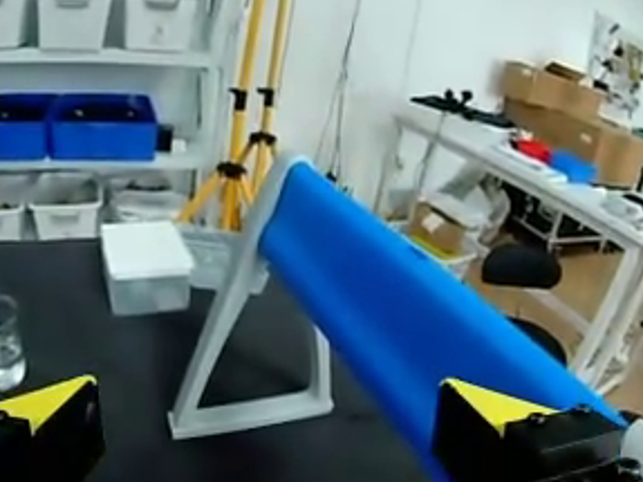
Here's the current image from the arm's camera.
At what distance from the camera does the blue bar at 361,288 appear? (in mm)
~235 mm
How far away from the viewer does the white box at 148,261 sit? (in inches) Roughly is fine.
~22 in
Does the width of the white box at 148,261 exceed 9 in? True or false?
false
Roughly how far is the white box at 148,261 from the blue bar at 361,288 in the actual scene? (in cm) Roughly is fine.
~39 cm
